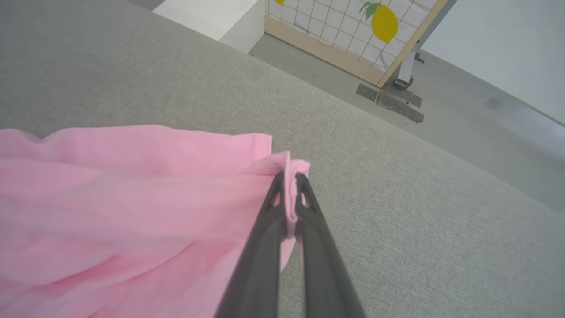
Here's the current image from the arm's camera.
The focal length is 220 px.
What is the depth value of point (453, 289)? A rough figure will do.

20 centimetres.

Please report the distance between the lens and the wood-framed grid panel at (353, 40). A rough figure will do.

66 centimetres.

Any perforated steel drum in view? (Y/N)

N.

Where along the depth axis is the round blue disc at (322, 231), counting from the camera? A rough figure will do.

I don't see a round blue disc.

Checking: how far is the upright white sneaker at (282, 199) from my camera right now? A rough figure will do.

This photo doesn't show any upright white sneaker.

